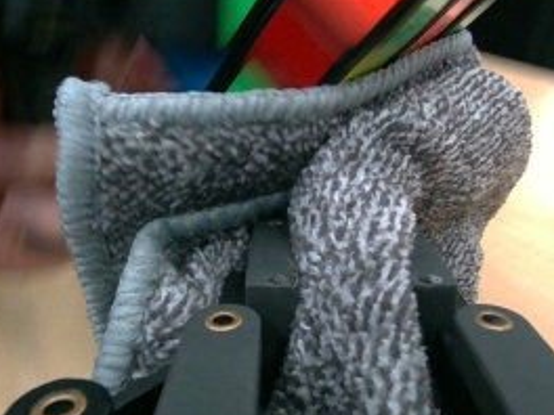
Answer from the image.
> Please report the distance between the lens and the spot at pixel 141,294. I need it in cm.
Roughly 8.6 centimeters.
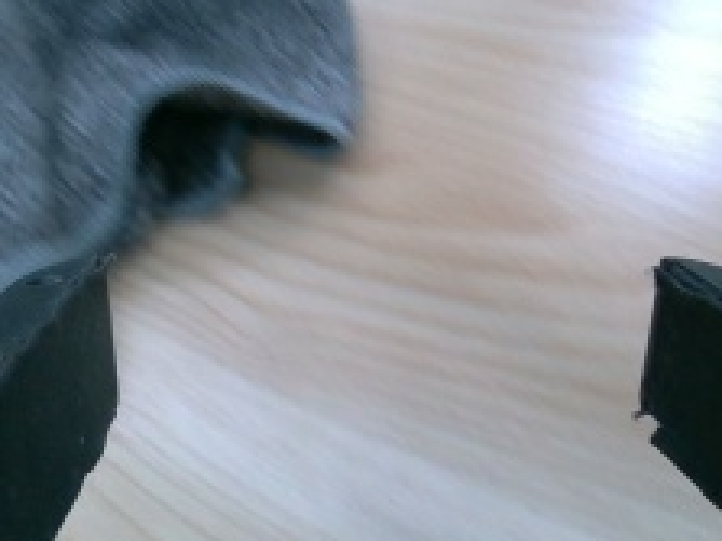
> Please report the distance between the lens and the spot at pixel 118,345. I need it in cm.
Roughly 17.3 centimeters.
